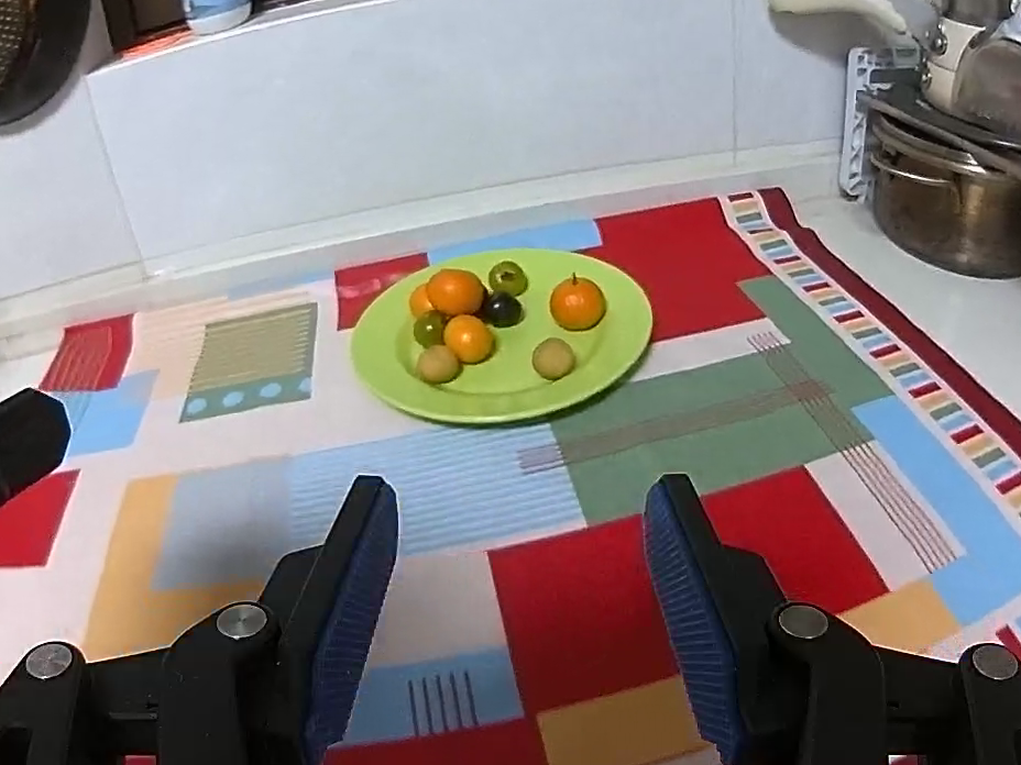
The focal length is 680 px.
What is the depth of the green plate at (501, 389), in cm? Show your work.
Actual span ≈ 22.0 cm
Edge pixels: (351, 352), (652, 321)
Span in pixels = √((652 − 351)² + (352 − 321)²) = 303 px
Distance = focal length × actual span ÷ span in pixels = 680 × 22.0 ÷ 303 = 49.4 cm
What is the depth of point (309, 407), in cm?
46.4
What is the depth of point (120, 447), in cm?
43.9
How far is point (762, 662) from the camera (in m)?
0.072
